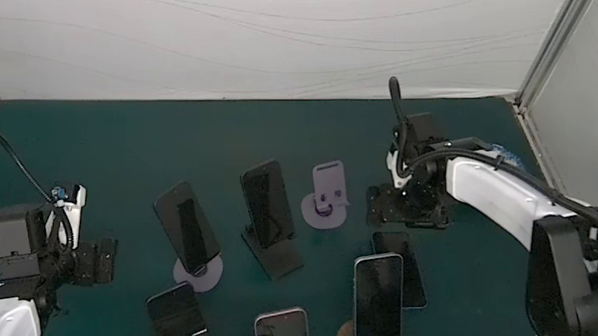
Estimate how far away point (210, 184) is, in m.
0.90
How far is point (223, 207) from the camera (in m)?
0.92
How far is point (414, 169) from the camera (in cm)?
74.4
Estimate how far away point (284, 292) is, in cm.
97.2
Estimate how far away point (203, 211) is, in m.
0.92
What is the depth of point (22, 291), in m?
0.62
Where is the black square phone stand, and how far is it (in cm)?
(278, 254), 99.3 cm
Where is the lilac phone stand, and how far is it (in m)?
(326, 207), 1.007 m
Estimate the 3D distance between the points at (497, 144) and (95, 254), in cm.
78.7
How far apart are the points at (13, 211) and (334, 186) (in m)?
0.54
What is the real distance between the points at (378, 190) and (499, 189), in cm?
29.0
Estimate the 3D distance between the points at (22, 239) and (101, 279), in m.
0.17
